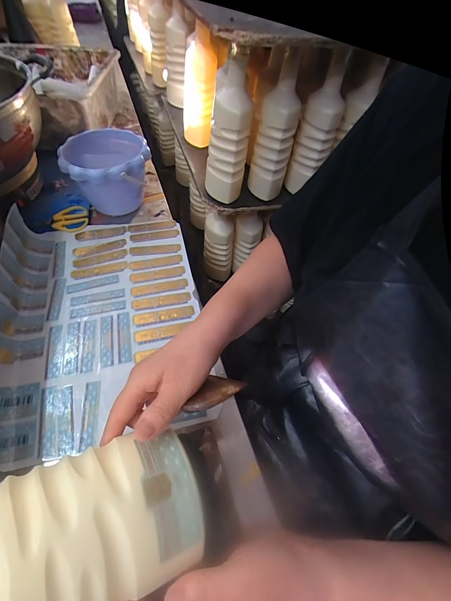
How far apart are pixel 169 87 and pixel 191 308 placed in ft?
2.41

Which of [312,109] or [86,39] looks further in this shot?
[86,39]

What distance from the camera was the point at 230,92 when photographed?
0.44m

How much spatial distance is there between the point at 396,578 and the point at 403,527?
2.82 inches

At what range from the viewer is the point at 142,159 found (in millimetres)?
505

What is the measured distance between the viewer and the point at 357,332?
0.800ft

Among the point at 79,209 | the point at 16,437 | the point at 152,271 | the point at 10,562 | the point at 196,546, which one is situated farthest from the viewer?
the point at 79,209

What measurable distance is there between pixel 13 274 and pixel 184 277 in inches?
10.19

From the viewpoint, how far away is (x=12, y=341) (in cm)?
40.0

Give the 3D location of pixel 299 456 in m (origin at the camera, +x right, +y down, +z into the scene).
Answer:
(0.094, 0.197, 0.355)

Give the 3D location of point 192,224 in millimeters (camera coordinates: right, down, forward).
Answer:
(-112, -259, 961)

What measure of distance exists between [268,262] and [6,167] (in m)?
0.45

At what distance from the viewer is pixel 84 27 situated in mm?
1390

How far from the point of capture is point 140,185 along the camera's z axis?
519 mm

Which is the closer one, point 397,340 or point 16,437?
point 397,340

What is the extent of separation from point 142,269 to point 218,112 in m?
0.29

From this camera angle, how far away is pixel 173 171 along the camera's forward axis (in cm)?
122.4

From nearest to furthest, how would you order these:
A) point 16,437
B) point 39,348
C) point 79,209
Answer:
point 16,437, point 39,348, point 79,209

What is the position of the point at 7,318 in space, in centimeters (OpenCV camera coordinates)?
(-31.2, 2.6, 40.3)

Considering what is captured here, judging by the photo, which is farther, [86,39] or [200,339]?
[86,39]

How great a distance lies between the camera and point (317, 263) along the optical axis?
0.30m

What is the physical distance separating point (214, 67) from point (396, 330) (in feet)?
2.20

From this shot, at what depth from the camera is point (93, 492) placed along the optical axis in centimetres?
20.1
